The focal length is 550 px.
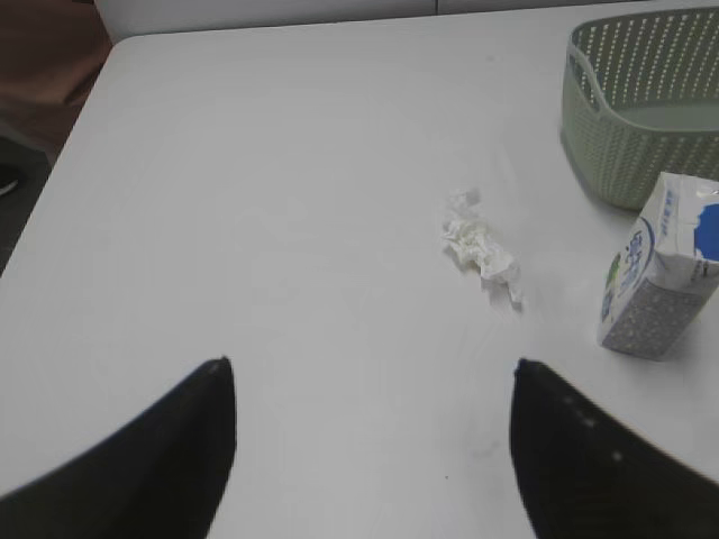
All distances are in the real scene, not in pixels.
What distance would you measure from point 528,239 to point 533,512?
0.354 meters

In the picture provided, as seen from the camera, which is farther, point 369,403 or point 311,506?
point 369,403

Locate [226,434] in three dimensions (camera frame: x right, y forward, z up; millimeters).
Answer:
(-28, 113, -37)

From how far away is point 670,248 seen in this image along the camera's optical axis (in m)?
0.296

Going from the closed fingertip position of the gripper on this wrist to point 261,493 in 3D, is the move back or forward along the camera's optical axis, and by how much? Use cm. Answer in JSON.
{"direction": "forward", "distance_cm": 21.1}

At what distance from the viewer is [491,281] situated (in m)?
0.416

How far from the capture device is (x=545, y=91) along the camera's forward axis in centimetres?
55.9

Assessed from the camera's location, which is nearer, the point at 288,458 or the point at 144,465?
the point at 144,465

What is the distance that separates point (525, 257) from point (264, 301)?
204 millimetres

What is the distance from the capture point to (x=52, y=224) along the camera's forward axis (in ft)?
1.599

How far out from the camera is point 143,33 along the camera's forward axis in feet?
2.288

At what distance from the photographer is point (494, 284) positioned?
1.360 feet

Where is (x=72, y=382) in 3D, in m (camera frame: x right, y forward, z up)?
(-0.202, 0.386, -0.091)

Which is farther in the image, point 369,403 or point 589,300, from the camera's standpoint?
point 589,300

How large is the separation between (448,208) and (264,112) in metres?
0.242

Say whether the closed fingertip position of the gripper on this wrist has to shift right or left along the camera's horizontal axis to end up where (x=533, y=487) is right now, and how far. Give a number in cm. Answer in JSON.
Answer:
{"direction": "right", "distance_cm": 3.0}

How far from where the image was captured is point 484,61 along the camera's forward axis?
23.60 inches

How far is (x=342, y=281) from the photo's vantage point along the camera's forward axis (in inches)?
16.77

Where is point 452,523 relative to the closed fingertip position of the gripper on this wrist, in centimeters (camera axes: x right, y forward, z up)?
(4.8, 19.4, -12.2)

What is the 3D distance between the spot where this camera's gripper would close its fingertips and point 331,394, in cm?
25.6

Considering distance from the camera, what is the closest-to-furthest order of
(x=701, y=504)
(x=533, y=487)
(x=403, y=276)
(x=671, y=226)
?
1. (x=701, y=504)
2. (x=533, y=487)
3. (x=671, y=226)
4. (x=403, y=276)

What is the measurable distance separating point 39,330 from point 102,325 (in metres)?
0.047

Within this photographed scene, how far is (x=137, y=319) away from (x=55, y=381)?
0.066 metres

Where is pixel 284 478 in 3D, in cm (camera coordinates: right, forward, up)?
(-4.7, 33.5, -13.8)

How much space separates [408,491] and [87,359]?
24.3 centimetres

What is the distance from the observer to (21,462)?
1.157ft

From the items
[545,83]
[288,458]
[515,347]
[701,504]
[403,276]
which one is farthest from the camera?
[545,83]
